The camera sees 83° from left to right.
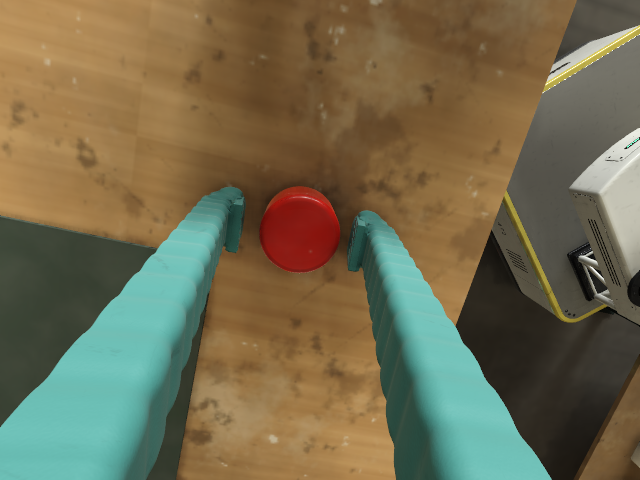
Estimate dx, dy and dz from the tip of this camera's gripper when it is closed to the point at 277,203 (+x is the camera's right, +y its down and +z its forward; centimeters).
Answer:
(-1.3, -1.8, -3.0)

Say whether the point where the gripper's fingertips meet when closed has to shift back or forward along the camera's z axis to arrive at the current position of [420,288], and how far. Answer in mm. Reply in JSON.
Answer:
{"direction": "back", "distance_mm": 139}

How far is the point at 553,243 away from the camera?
3.189 feet

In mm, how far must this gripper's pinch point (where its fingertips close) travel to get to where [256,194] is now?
52

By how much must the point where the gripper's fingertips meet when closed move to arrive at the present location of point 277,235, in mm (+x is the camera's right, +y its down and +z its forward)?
(-14, 6, -25)

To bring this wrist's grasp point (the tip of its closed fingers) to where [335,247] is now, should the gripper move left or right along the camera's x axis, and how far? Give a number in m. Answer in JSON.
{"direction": "right", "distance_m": 0.031}

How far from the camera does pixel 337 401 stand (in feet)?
1.252

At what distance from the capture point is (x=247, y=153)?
1.017ft

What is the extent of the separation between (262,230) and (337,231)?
0.058 metres

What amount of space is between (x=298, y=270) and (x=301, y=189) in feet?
0.223

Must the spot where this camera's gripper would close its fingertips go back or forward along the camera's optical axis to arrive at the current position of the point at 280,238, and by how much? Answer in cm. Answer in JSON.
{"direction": "back", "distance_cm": 2.4}

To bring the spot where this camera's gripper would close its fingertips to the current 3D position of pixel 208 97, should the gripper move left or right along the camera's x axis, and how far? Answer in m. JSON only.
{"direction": "left", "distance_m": 0.073}

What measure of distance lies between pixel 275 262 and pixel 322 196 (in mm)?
70

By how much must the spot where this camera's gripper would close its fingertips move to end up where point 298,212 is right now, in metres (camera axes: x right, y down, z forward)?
(0.003, -0.011, -0.029)

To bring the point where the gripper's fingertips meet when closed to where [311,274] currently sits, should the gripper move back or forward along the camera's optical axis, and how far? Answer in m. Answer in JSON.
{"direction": "forward", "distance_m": 0.040}

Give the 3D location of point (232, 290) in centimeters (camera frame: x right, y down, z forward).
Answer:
(-8.4, 4.8, 34.2)

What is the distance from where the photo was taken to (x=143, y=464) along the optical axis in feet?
0.239

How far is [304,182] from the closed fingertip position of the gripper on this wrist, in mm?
45

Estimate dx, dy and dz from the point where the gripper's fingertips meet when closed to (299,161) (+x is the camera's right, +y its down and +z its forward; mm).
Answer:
(1, -59, 12)

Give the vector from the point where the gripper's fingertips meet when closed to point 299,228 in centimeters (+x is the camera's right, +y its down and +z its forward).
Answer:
(0.3, 0.1, -2.5)
